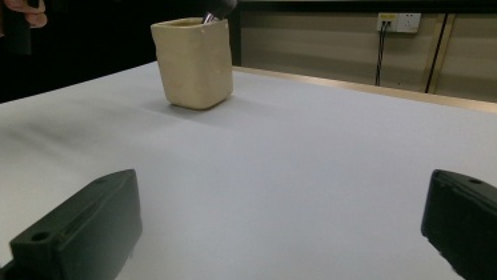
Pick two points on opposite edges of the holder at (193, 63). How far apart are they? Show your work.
Actual size ≈ 9.9 cm
Opposite edges: (158, 67), (231, 60)
Size in pixels = sqrt((231 - 158)^2 + (67 - 60)^2) = 73 px
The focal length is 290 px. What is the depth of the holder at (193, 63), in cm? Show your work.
Distance = focal length * actual size / size in pixels = 290 * 9.9 / 73 = 39.3 cm
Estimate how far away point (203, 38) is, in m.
0.351
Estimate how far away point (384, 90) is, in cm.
49.1
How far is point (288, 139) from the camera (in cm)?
31.6
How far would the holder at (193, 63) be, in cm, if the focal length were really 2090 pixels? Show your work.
Distance = focal length * actual size / size in pixels = 2090 * 9.9 / 73 = 283.4 cm
